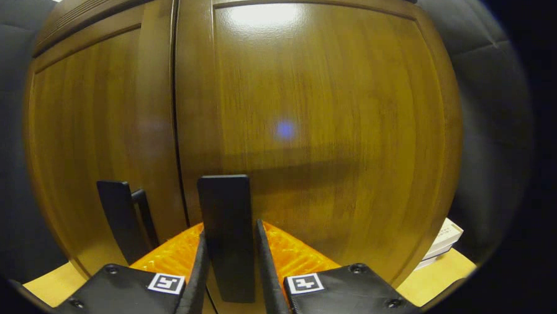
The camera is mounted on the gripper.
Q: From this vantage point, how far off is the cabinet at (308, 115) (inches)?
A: 5in.
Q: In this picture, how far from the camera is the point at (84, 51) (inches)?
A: 4in.
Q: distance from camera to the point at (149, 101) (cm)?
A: 11cm.
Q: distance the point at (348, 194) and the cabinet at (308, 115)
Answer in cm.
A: 7cm.
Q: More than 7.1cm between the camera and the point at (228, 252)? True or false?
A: True.
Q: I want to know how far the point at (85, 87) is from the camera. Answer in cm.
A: 10cm.
